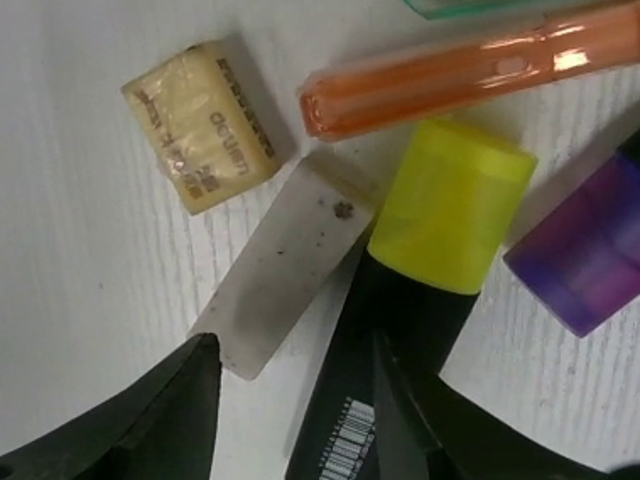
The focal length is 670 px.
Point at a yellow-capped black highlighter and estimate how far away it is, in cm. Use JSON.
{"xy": [448, 208], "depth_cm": 13.9}
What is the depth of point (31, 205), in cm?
17.2
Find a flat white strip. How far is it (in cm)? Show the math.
Pixel: (277, 264)
Opposite edges: (250, 236), (322, 290)
Apparent size = √((322 − 250)² + (290 − 236)²) = 90 px
True size ≈ 2.0 cm
Depth = focal length × true size / apparent size = 670 × 2.0 / 90 = 14.9 cm
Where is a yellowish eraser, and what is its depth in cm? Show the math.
Pixel: (201, 127)
Opposite edges: (167, 62), (239, 194)
Apparent size = √((239 − 167)² + (194 − 62)²) = 150 px
True size ≈ 3.1 cm
Depth = focal length × true size / apparent size = 670 × 3.1 / 150 = 13.8 cm
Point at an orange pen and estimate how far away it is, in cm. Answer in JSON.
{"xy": [527, 53], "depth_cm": 12.1}
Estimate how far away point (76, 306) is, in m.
0.181
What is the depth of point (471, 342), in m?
0.163
